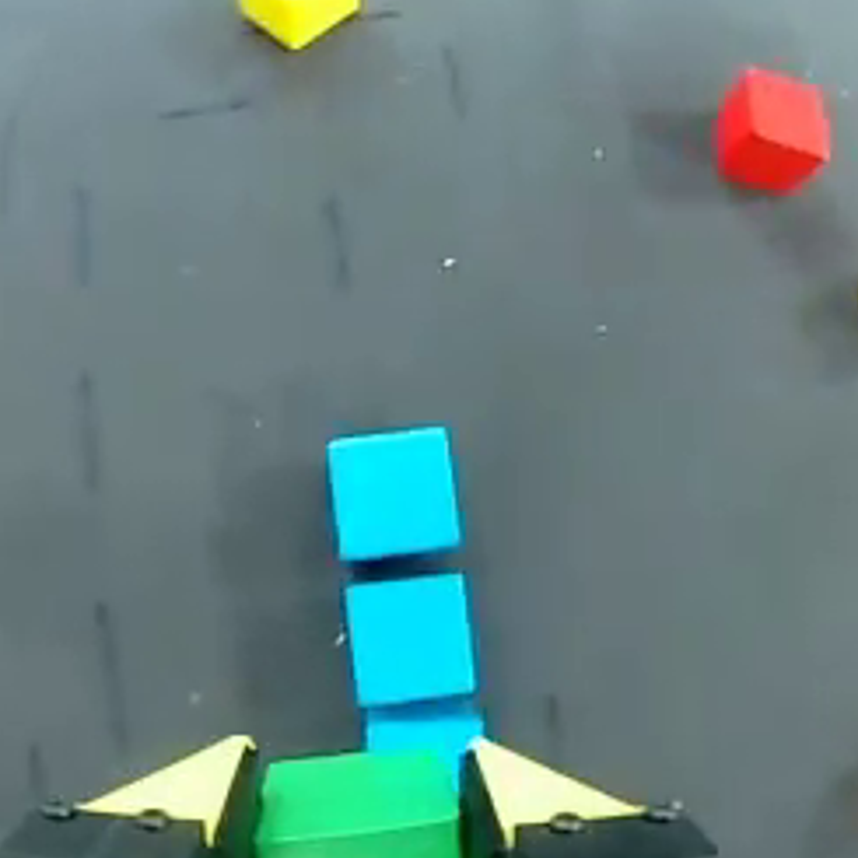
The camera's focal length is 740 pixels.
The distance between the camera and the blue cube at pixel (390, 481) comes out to 185 millimeters.
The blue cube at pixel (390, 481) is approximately 30 millimeters in width.
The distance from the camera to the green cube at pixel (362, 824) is 93 millimeters.
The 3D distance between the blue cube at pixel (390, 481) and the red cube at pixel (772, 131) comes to 169 millimeters.
